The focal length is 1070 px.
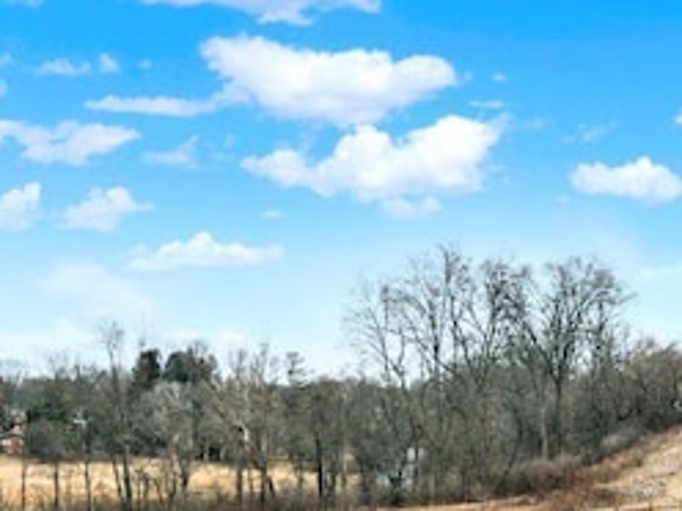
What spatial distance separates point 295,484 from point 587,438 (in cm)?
2388

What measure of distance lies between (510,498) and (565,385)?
827 inches

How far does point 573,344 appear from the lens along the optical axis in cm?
7790

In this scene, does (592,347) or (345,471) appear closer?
(345,471)

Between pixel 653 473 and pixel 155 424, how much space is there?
3047 centimetres

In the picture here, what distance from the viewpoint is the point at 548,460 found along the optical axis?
69.5 meters

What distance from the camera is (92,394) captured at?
72000mm

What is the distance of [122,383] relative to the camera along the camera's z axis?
73.1 meters

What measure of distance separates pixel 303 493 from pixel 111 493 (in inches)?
489

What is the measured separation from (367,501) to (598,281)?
1090 inches

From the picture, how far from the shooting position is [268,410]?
219 ft

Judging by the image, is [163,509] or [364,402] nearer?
[163,509]

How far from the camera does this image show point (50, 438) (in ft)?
231

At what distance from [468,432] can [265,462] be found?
522 inches

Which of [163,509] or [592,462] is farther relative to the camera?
[592,462]

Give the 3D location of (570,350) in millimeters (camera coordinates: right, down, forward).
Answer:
(16349, 6978, 77467)

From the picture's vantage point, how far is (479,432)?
220ft

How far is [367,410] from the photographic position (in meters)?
69.1

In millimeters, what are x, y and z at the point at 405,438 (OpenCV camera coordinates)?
(4084, 11786, 67814)

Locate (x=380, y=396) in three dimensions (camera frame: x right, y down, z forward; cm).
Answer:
(254, 930, 6902)

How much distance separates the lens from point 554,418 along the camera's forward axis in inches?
3099
